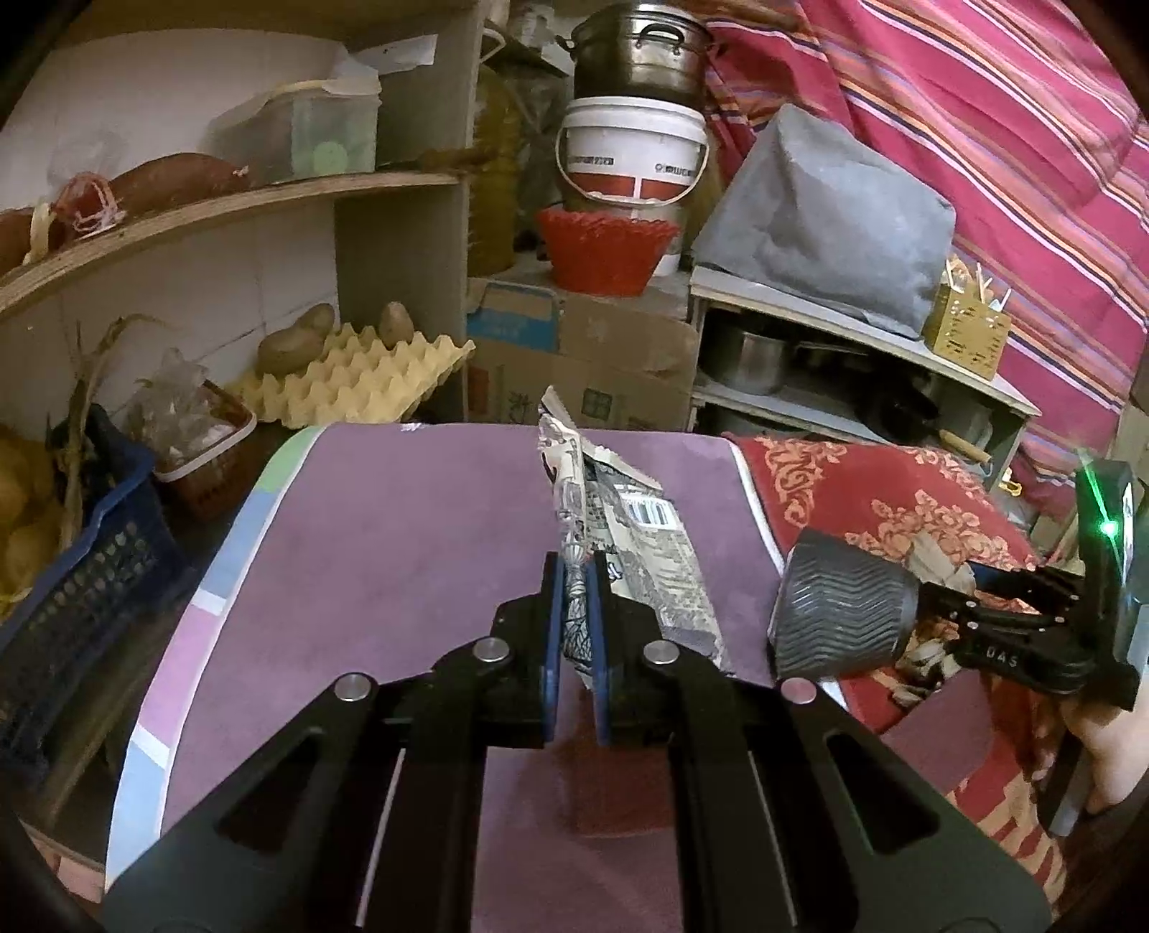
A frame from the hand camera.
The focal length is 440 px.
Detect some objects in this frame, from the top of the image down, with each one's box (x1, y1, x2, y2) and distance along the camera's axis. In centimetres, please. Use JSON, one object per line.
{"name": "white plastic bucket", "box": [555, 96, 709, 206], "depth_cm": 69.1}
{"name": "gray cloth cover", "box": [692, 104, 955, 337], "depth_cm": 61.6}
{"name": "red plastic basket", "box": [537, 207, 679, 296], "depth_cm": 62.5}
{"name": "cardboard box", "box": [467, 262, 699, 431], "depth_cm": 63.2}
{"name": "potato", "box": [378, 301, 415, 350], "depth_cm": 60.5}
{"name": "potato", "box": [295, 303, 335, 337], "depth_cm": 58.5}
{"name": "metal cooking pot", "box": [699, 319, 865, 395], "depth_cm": 78.4}
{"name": "potato", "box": [255, 323, 325, 378], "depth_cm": 49.7}
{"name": "yellow egg carton", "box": [232, 324, 475, 429], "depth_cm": 53.5}

